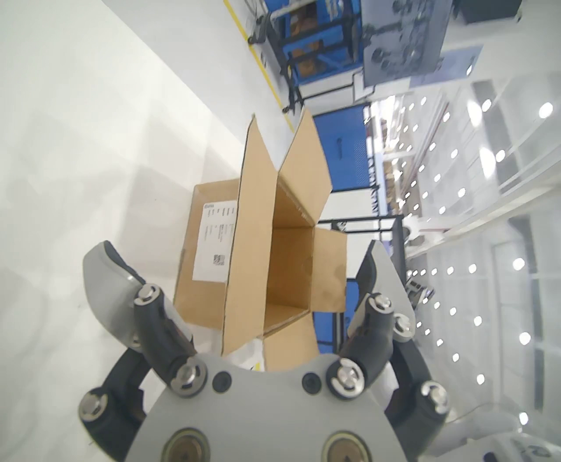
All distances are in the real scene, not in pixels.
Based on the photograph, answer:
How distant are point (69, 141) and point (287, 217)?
40.4 cm

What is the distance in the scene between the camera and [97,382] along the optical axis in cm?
22.8

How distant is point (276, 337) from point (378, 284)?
234 millimetres

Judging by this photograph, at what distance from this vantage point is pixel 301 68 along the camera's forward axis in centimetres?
279.4

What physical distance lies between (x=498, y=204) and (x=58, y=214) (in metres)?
5.211

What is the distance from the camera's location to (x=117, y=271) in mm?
82

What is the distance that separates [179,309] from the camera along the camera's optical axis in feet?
1.079

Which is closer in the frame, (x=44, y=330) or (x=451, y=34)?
(x=44, y=330)

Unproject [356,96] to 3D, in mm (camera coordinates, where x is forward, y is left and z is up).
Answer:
(2975, -1286, 2029)

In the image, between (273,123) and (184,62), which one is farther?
(273,123)

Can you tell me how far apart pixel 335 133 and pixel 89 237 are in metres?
3.935

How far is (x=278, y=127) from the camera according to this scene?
99.97 inches

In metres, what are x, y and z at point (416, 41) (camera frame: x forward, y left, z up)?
(1.942, -1.506, 1.970)

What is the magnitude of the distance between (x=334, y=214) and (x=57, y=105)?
3358 mm

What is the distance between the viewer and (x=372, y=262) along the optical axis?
0.358 feet

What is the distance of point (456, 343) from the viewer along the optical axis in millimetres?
3994

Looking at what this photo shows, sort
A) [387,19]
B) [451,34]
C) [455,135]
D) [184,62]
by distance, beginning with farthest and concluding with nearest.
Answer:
[455,135] > [451,34] > [387,19] > [184,62]

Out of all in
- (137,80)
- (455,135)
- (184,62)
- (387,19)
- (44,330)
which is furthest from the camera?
(455,135)

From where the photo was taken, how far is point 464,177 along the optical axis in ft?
12.899

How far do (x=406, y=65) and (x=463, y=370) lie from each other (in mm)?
5286

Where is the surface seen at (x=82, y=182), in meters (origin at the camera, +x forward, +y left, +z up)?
(0.224, 0.208, 0.059)

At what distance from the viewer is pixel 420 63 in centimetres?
217.2

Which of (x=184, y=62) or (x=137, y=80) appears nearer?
(x=137, y=80)
